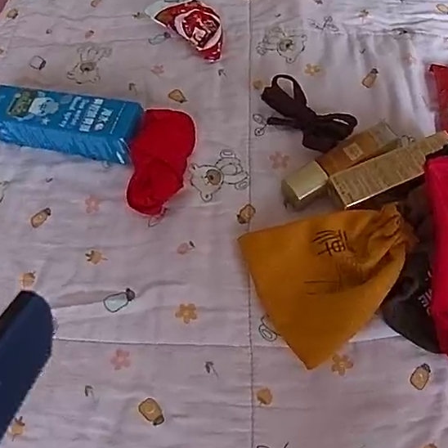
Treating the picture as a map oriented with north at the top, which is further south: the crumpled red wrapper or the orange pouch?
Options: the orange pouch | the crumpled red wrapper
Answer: the orange pouch
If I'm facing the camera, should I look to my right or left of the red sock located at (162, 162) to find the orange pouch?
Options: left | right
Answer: left
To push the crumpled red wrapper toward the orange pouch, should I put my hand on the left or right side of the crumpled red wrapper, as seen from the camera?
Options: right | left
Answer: left
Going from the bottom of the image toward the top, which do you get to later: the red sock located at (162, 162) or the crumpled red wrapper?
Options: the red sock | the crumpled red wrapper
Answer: the crumpled red wrapper
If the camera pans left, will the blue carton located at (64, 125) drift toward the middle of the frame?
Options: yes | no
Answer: yes
